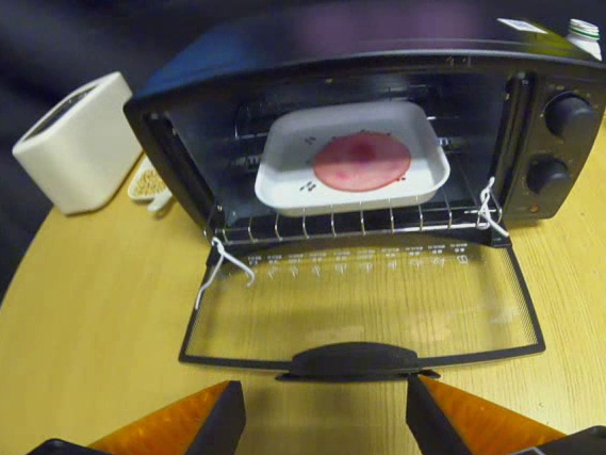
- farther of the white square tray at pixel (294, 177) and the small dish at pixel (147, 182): the small dish
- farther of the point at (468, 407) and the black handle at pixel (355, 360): the black handle at pixel (355, 360)
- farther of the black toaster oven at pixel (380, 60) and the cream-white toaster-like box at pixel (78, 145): the cream-white toaster-like box
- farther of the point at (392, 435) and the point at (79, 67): the point at (79, 67)
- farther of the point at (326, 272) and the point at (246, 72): the point at (326, 272)
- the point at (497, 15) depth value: 8.7 inches
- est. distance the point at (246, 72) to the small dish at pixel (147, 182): 12.7 inches
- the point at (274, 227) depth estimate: 11.0 inches
